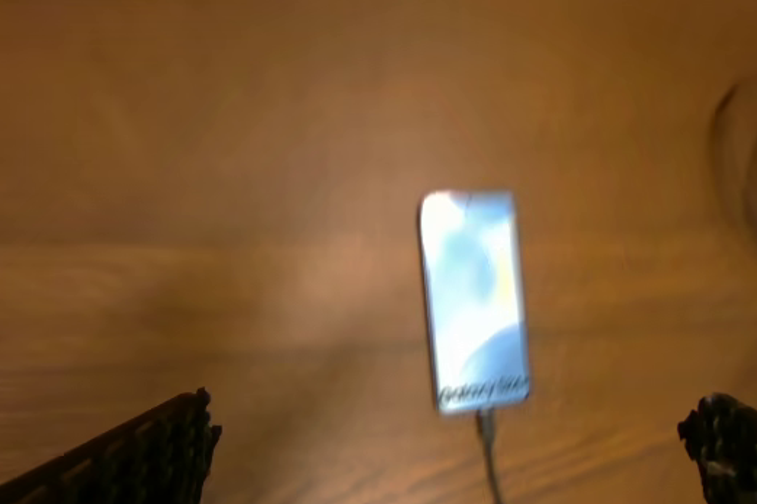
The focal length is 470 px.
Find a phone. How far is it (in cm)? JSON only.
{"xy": [467, 218], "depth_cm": 37.2}
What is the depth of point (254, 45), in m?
0.342
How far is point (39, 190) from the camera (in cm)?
29.6
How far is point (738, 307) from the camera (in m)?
0.449
